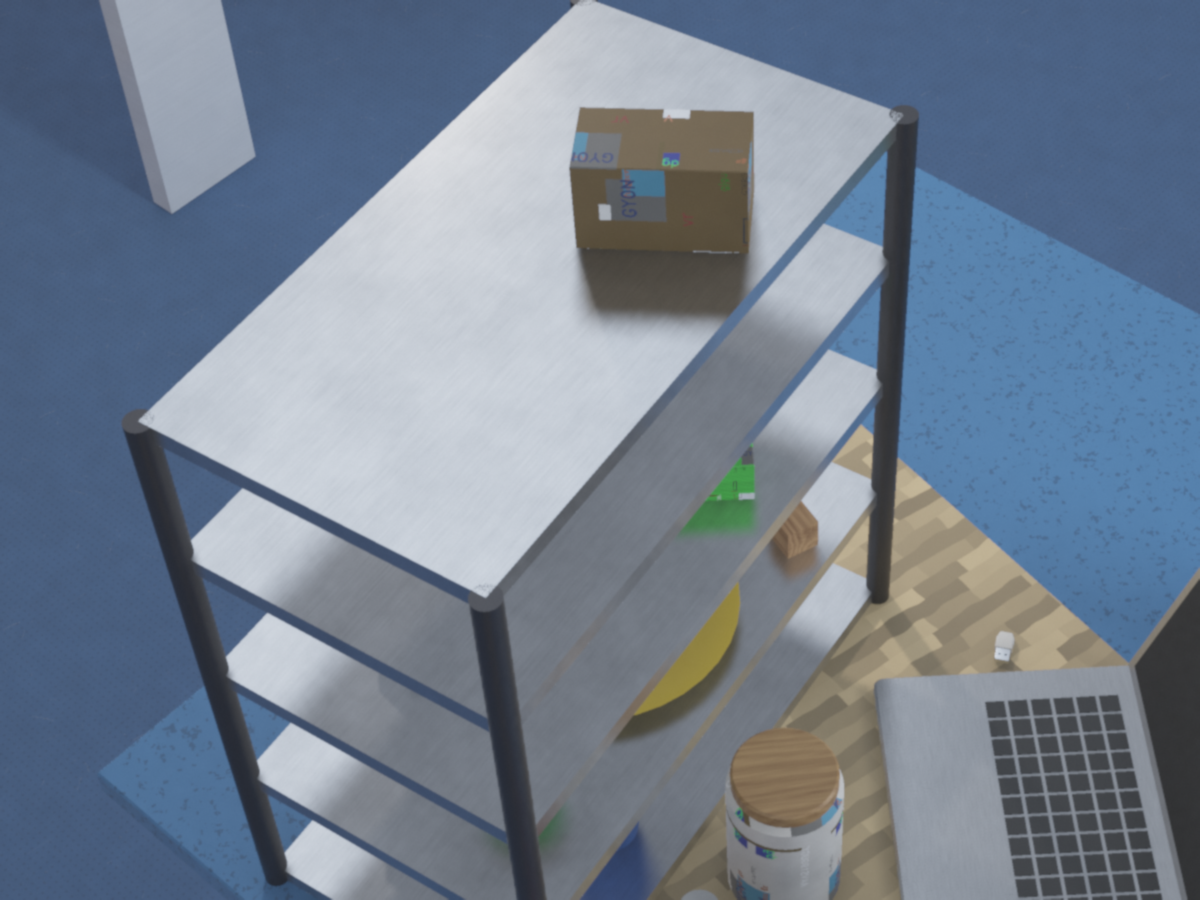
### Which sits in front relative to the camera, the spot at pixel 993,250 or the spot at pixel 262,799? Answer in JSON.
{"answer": "spot at pixel 262,799"}

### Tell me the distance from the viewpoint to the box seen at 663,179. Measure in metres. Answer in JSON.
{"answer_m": 1.46}

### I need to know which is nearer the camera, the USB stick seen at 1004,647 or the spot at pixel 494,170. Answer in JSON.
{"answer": "spot at pixel 494,170"}

